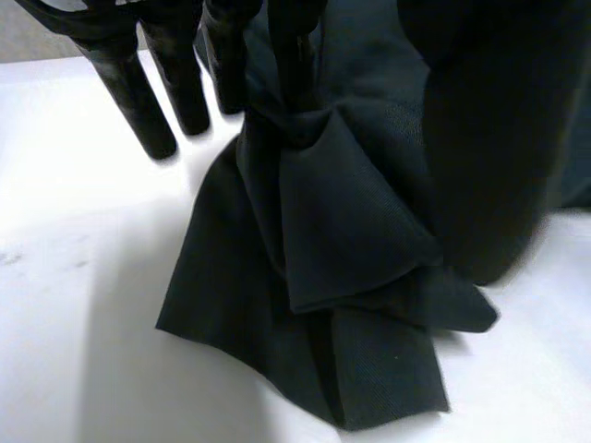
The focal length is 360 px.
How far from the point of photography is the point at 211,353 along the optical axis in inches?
6.18

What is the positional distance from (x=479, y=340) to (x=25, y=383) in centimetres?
19.5

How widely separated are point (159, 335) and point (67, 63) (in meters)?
0.576

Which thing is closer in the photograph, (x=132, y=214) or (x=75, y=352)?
(x=75, y=352)

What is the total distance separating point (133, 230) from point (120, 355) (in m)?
0.081

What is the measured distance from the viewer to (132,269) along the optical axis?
0.189m

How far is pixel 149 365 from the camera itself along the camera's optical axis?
152 millimetres

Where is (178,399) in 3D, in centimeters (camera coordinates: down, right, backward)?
(6.9, -4.7, -14.3)

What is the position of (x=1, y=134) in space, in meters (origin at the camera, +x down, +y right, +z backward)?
(-0.083, -0.271, -0.330)

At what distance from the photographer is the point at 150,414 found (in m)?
0.138

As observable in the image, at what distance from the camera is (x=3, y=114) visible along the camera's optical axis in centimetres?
37.2

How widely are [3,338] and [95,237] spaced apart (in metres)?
0.066

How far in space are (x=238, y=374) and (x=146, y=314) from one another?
5.3cm

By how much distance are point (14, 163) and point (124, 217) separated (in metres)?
0.137

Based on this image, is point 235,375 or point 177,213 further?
point 177,213

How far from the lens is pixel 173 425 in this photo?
13.6 centimetres

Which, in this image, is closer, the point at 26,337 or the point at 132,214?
the point at 26,337

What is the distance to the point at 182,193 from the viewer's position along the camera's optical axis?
241 millimetres

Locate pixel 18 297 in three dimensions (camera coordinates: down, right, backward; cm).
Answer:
(3.5, -13.3, -17.2)

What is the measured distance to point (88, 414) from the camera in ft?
0.448

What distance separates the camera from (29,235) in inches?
8.29
